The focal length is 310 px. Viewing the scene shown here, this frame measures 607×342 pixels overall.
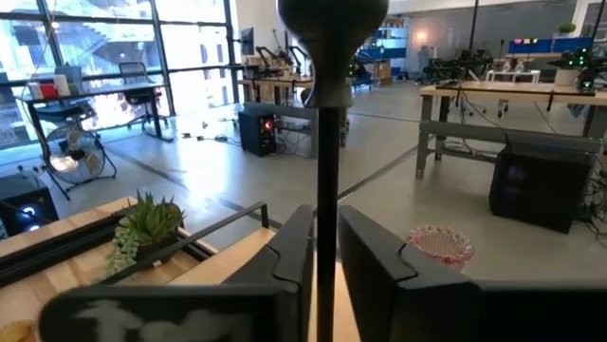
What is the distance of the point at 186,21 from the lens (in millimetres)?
4755

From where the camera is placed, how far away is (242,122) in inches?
145.88

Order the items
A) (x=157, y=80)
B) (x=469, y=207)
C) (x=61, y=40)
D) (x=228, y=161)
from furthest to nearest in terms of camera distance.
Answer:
(x=157, y=80), (x=61, y=40), (x=228, y=161), (x=469, y=207)

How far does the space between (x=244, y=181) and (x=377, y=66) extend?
3.12 m

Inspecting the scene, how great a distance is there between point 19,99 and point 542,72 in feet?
16.17

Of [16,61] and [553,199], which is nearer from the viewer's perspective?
[553,199]

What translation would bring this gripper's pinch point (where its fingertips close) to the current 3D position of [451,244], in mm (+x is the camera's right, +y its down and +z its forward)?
(81, 28, 78)

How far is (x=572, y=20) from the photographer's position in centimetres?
387.4

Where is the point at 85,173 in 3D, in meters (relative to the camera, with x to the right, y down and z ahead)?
(-2.165, 0.049, 3.066)

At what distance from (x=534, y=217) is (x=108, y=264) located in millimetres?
2504

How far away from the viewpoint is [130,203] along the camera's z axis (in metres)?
0.75

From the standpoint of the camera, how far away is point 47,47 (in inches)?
148.40

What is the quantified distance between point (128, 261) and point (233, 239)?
5.278 feet

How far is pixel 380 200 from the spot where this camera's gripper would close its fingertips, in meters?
2.53

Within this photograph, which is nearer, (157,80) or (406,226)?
(406,226)

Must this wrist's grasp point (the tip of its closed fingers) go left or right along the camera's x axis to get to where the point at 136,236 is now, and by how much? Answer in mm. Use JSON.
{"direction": "left", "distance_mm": 281}

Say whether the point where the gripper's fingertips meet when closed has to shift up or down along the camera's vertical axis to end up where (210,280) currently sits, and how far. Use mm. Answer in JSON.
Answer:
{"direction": "down", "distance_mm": 89}

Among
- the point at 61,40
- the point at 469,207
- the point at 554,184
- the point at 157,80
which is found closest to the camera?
the point at 554,184

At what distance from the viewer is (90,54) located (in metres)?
4.11

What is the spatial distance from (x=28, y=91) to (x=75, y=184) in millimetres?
1223

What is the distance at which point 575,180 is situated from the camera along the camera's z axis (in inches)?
75.08

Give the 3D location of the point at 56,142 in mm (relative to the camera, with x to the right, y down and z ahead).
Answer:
(-2637, -274, 3282)

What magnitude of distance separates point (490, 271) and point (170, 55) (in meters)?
4.87

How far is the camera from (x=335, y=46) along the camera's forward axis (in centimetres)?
7.6

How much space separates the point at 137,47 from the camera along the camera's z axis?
177.21 inches

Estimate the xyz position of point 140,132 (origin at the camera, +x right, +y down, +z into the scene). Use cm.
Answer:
(-250.8, -56.0, 478.7)

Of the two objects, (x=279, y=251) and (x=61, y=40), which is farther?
(x=61, y=40)
